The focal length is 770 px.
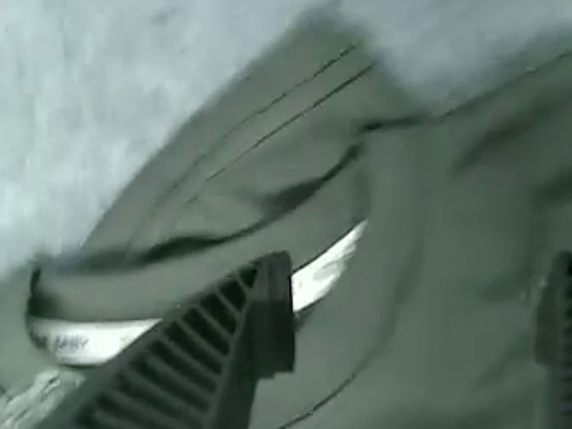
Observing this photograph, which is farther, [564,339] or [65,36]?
[65,36]

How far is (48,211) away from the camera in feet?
0.680

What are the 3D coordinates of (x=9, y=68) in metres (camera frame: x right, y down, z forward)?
(-0.068, -0.036, 0.191)

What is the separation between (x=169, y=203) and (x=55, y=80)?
0.041m

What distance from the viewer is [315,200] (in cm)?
19.6

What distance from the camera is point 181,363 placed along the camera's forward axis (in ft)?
0.348

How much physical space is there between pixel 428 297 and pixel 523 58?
0.216 ft

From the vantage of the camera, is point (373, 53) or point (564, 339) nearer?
point (564, 339)

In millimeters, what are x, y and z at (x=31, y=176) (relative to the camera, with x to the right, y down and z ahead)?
(-65, -10, 203)

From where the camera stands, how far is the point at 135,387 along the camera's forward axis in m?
0.101

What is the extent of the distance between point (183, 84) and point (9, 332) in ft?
0.277

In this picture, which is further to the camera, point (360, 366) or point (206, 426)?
point (360, 366)

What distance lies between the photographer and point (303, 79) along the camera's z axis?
186mm

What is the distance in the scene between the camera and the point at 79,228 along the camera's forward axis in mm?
209

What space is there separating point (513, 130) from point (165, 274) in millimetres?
95

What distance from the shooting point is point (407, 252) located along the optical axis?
19.8 cm

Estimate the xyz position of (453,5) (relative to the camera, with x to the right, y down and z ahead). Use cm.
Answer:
(4.0, -4.9, 17.7)

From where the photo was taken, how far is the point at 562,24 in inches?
6.98

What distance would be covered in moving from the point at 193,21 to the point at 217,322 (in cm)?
9.0

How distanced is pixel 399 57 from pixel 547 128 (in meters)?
0.041

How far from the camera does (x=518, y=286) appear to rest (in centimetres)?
20.1
